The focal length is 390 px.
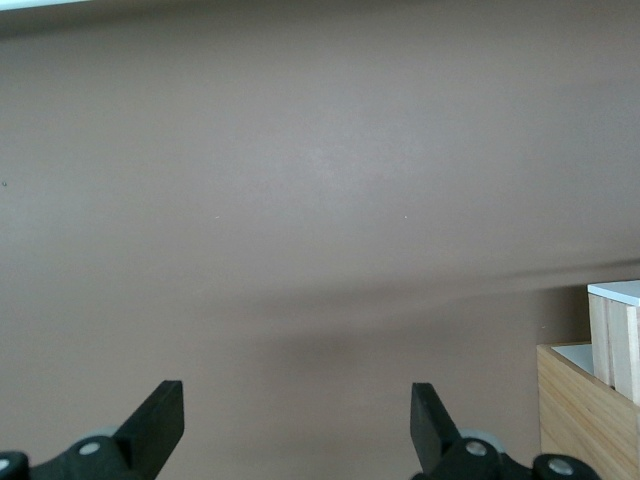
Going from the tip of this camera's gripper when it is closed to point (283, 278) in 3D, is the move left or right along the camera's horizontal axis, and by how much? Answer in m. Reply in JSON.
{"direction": "left", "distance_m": 0.049}

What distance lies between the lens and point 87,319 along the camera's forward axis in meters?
0.60

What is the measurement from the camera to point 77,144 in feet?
1.88

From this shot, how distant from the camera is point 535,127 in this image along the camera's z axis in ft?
1.74

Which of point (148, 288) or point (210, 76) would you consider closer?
point (210, 76)

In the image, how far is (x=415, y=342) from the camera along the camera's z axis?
57.6cm

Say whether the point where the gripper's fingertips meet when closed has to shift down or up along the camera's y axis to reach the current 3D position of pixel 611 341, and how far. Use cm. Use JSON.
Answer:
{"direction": "down", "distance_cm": 4.3}

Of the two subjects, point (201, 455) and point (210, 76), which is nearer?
point (210, 76)

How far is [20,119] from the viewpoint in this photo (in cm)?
57.4

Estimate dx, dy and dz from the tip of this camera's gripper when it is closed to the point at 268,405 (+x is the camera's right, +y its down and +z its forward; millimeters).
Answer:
(-75, 189, 437)

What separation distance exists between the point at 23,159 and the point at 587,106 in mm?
818

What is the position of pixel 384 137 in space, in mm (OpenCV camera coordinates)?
(86, -150, 545)

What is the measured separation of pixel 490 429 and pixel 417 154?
42.6cm

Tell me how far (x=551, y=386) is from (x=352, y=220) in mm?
359

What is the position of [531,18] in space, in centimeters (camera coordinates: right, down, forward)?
(28.0, -30.4, 51.7)

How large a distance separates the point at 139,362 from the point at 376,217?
0.43 m

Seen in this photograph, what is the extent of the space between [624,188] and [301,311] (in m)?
0.49

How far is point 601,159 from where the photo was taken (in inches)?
20.92

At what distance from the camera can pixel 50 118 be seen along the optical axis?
57.1 cm

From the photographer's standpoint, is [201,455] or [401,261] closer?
[401,261]

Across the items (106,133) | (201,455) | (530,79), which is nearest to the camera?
(530,79)

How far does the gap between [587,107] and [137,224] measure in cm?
66.2

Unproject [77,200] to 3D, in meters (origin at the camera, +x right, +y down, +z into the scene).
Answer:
(-0.372, -0.066, 0.582)

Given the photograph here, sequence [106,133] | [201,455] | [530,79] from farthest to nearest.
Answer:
[201,455], [106,133], [530,79]

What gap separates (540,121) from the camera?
0.53 metres

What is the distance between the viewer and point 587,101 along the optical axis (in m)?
0.52

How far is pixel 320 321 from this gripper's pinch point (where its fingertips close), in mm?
421
